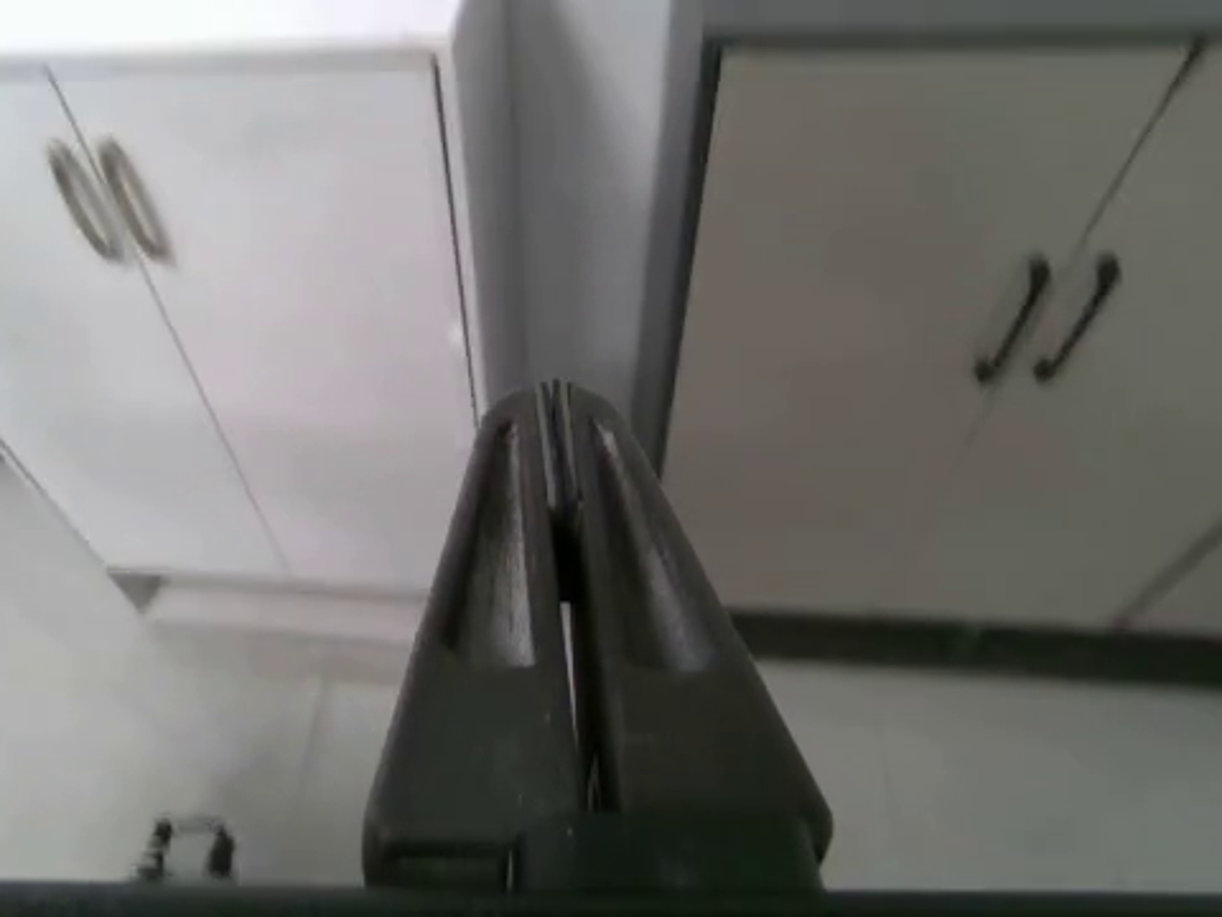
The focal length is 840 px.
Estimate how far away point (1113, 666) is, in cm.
113.3
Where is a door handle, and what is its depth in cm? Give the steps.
Position in the image: (75, 187)
Endpoints: (53, 143), (112, 261)
Apparent size = sqrt((112 - 53)^2 + (261 - 143)^2) = 132 px
True size ≈ 10.6 cm
Depth = focal length * true size / apparent size = 840 * 10.6 / 132 = 67.5 cm
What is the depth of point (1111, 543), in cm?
93.0
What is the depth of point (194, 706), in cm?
121.7
